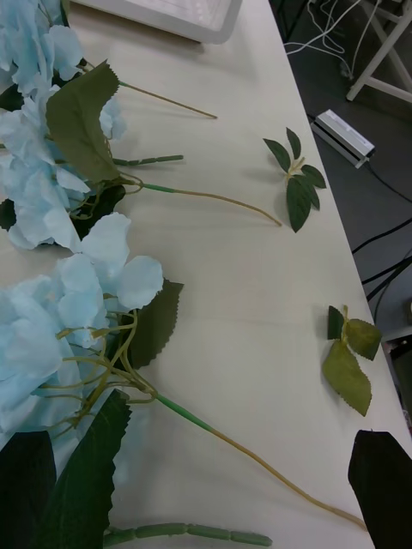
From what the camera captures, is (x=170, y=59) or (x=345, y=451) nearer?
(x=345, y=451)

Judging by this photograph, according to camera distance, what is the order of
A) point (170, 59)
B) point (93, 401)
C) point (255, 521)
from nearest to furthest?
point (93, 401) < point (255, 521) < point (170, 59)

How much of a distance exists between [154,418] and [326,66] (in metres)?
3.118

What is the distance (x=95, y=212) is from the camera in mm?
290

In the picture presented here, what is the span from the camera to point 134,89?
0.445 meters

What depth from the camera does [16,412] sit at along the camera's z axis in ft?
0.524

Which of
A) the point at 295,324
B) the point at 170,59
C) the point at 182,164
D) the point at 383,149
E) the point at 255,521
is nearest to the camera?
the point at 255,521

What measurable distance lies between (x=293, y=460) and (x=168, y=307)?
0.527 ft

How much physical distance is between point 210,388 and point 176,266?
0.117 m

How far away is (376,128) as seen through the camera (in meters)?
2.377

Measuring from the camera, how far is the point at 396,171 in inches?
84.89

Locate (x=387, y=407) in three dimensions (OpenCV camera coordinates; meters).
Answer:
(0.178, 0.129, 0.323)

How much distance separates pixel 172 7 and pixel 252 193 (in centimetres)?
43.4

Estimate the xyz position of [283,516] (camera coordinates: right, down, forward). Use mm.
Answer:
(58, 178, 244)

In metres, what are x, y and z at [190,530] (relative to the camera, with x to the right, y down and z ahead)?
(-0.009, 0.168, 0.219)

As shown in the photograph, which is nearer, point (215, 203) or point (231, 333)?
point (231, 333)

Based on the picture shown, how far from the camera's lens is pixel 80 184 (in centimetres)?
25.4

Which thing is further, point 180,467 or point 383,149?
point 383,149

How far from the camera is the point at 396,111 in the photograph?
2649 mm

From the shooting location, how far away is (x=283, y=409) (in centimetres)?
28.7

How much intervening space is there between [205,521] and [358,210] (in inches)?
74.07

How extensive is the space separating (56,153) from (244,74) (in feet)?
1.455

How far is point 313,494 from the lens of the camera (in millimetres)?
259
